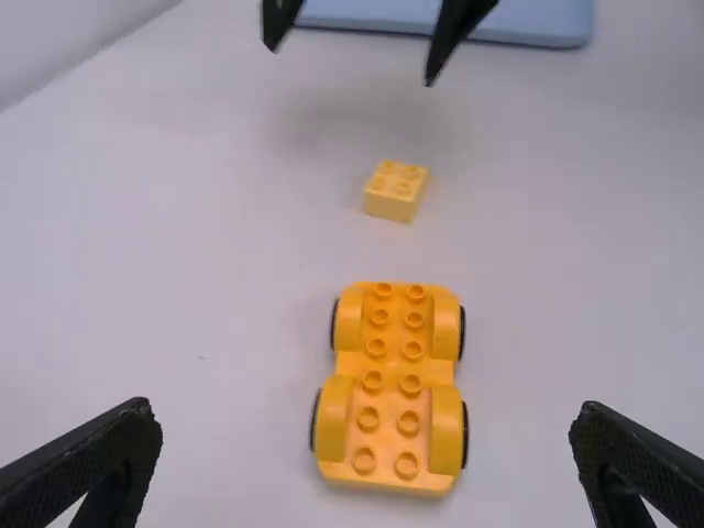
From the camera's point of view, is the surface at column 640, row 268 more than 20 cm away? Return a boolean. Answer: True
From the camera's point of view, is the surface at column 494, row 174 more than 16 cm away? Return a boolean. Answer: True
From the camera's point of view, is the surface at column 88, row 288 more than 11 cm away? Return a boolean. Answer: True
From the camera's point of view, is the surface at column 240, row 249 more than 47 cm away? Return a boolean. Answer: False
From the camera's point of view, is the surface at column 39, row 151 more than 20 cm away? Return a boolean. Answer: True
